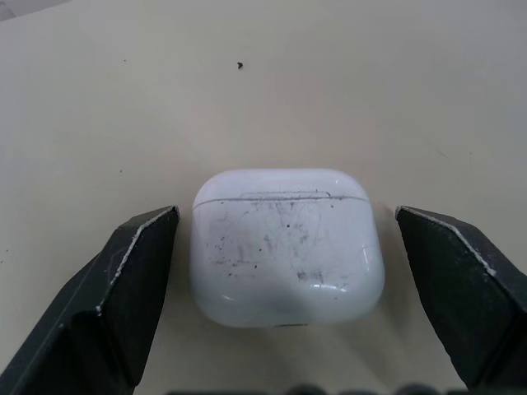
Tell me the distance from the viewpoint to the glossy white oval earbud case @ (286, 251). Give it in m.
Depth: 0.081 m.
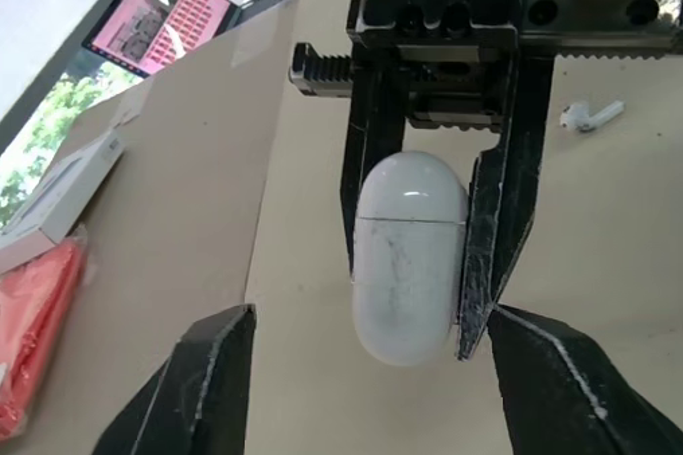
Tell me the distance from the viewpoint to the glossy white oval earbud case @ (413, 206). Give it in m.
Depth: 0.113 m.
